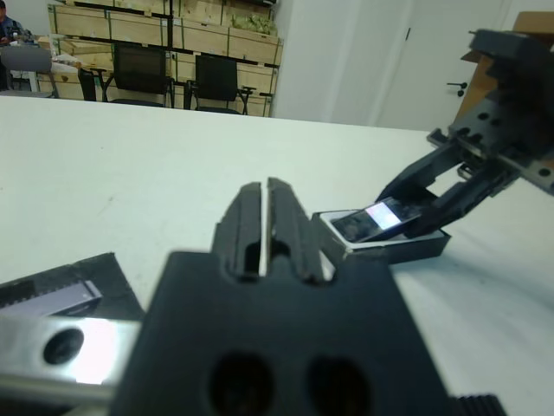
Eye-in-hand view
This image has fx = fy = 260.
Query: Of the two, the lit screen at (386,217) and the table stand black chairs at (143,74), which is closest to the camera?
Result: the lit screen
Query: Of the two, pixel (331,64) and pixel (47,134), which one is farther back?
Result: pixel (331,64)
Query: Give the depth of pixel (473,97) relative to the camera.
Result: 1.67 metres
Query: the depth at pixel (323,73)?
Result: 2.29 metres
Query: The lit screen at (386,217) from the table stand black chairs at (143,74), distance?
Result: 2.43 metres
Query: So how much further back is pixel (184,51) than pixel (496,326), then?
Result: 1.93 metres
